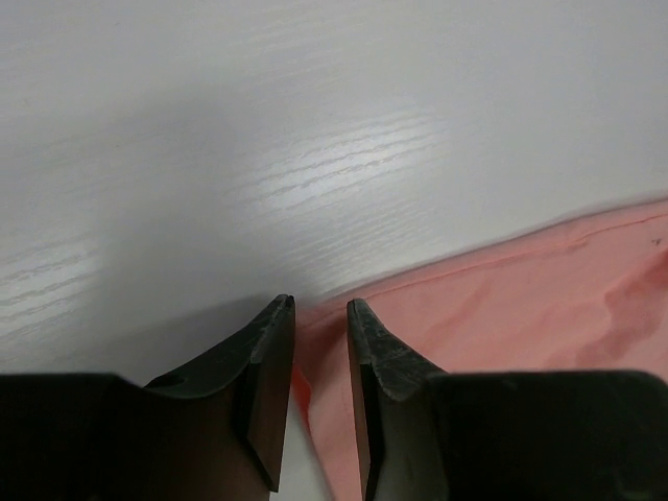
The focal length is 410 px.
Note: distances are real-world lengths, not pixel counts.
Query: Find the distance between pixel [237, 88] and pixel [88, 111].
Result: I get 47 mm.
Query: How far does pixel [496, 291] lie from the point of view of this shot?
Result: I'd estimate 200 mm.
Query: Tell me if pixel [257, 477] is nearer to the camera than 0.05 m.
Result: no
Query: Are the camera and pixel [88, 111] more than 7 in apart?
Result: no
